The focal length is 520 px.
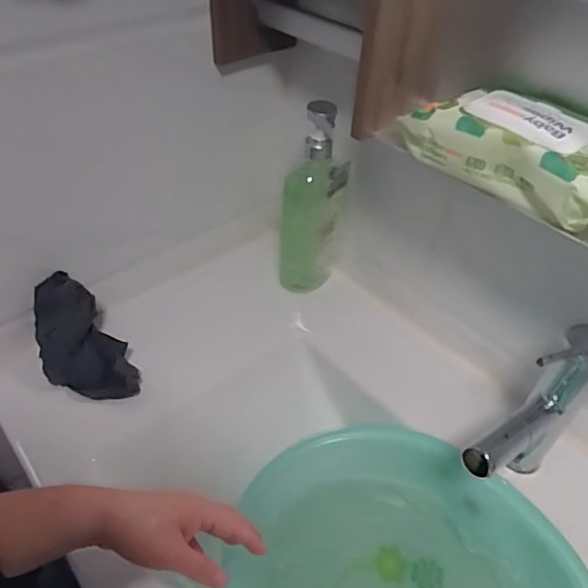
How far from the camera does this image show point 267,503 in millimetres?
595

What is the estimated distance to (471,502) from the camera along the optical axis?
0.582 m

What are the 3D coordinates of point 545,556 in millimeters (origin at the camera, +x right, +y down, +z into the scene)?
(261, 272, 539)

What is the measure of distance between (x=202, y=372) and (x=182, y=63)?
15.23 inches

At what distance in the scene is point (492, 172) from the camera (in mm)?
417

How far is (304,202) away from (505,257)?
0.269m

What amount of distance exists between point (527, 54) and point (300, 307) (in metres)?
0.446

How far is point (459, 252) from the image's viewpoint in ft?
2.199

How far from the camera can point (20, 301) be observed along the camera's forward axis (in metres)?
0.642

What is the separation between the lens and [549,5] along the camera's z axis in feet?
1.445

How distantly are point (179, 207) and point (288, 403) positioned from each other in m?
0.320

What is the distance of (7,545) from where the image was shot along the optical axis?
0.387 meters

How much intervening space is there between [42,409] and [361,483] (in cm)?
40.0

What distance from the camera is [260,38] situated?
65.5 centimetres

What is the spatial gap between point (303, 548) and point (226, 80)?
0.585m

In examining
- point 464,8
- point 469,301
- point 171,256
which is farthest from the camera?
point 171,256

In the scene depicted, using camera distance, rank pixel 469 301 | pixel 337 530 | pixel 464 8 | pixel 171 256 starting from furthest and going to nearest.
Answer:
pixel 171 256 → pixel 469 301 → pixel 337 530 → pixel 464 8

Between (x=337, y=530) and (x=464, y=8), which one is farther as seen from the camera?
(x=337, y=530)

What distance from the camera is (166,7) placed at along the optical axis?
57.3 cm

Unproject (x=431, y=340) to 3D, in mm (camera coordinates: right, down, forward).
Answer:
(196, 66, 741)

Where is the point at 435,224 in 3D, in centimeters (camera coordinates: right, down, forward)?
(18.2, -9.0, 67.0)

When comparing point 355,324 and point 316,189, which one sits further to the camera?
point 355,324

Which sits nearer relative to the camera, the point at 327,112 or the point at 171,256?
the point at 327,112
